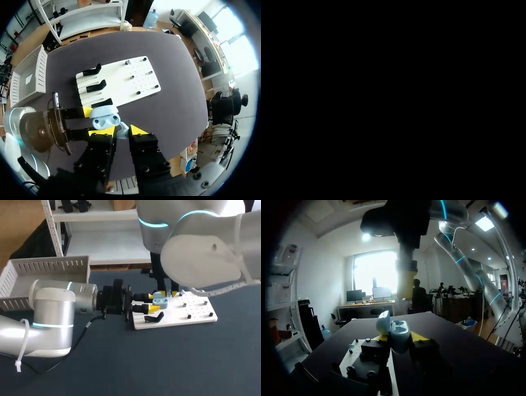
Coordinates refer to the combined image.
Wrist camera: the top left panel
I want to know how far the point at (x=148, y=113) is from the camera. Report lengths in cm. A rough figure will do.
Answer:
31
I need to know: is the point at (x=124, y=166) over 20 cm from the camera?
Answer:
yes
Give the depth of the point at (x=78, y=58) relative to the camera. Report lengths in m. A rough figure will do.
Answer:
0.30
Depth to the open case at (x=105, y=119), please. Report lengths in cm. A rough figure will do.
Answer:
14
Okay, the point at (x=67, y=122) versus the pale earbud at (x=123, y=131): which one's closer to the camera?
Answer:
pale earbud at (x=123, y=131)
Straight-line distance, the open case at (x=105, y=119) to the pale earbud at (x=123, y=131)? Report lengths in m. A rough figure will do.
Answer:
0.05
